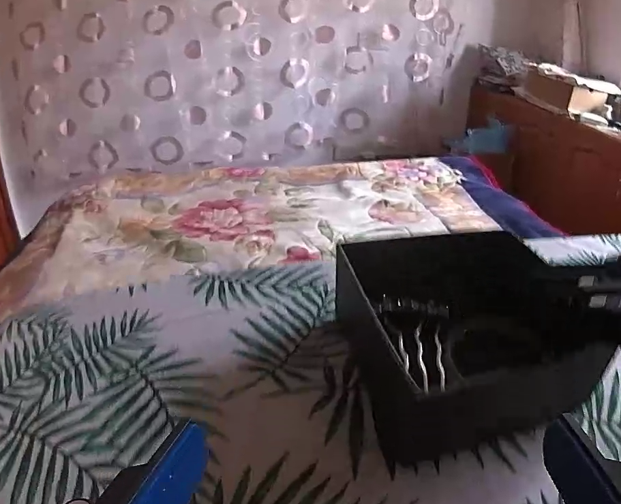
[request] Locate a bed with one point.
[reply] (308, 485)
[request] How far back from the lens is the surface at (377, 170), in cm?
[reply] 137.1 centimetres
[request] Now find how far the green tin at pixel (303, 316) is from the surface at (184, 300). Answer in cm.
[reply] not in frame
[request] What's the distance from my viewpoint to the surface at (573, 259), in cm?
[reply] 35.2 centimetres
